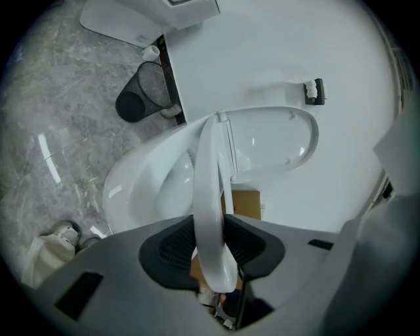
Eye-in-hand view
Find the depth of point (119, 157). 39.8 cm
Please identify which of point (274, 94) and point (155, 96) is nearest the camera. point (274, 94)
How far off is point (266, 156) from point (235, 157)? 17.8 cm
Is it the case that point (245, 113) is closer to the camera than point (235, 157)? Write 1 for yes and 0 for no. 1
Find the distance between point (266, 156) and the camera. 50.0 cm
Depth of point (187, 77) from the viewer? 59.2 cm
